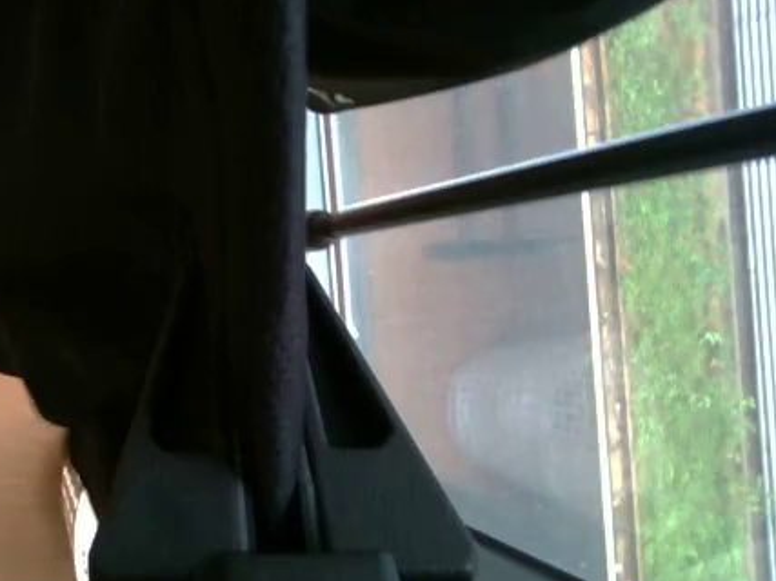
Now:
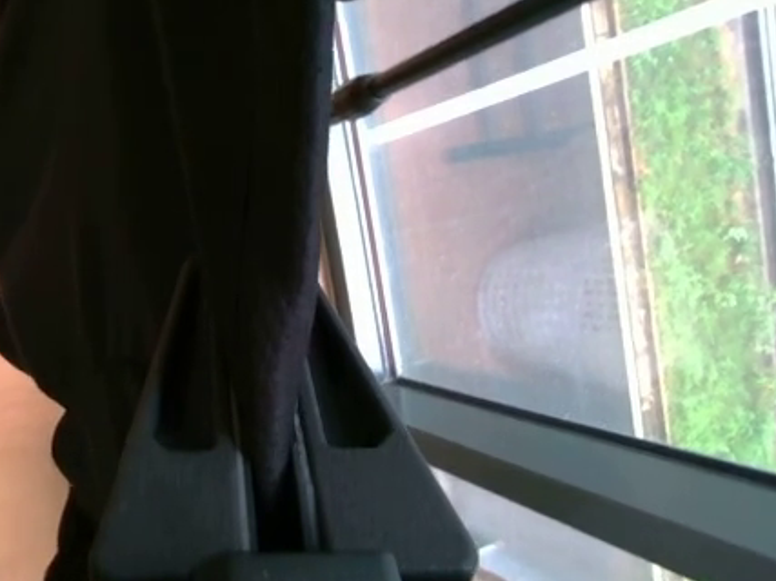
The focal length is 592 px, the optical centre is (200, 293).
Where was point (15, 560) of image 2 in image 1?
out of view
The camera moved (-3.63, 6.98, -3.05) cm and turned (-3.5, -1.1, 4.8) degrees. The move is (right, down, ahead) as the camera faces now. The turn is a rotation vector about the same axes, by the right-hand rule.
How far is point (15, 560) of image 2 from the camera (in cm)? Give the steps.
Match in image 1: out of view, so can't triangulate
Depth ~ 122.5 cm
